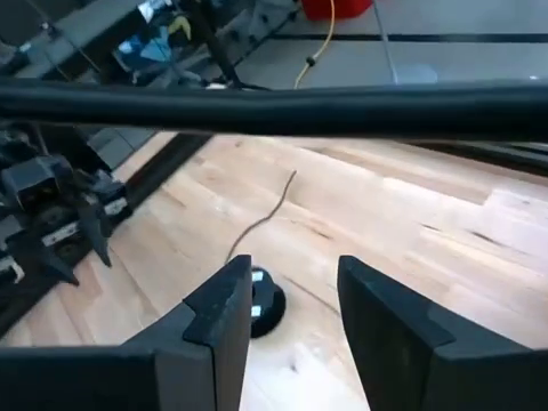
deeper of the spot at (466, 24) and the spot at (247, 285) ... The spot at (466, 24).
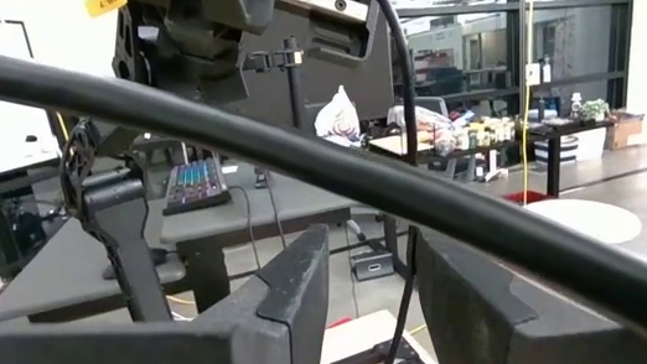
deeper of the spot at (544, 11) and the spot at (62, 15) ... The spot at (544, 11).
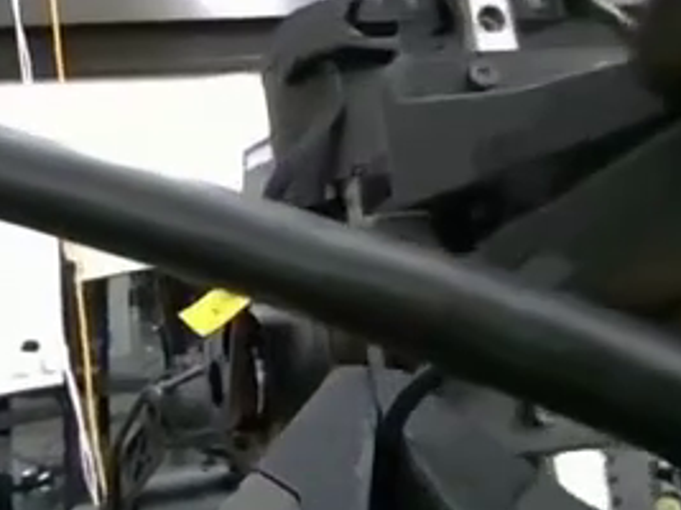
deeper of the spot at (190, 57) and the spot at (452, 31) ... The spot at (190, 57).
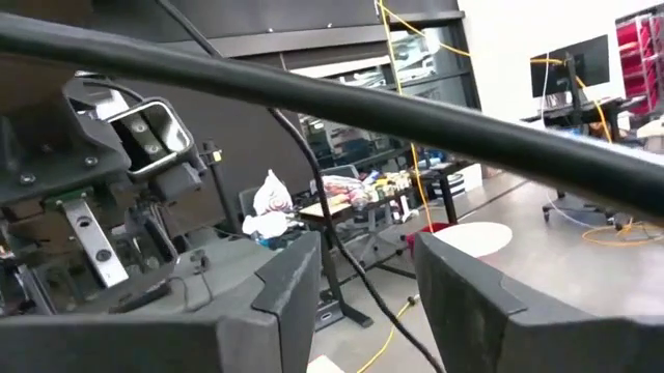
deeper of the spot at (385, 30) and the spot at (53, 207) ... The spot at (385, 30).
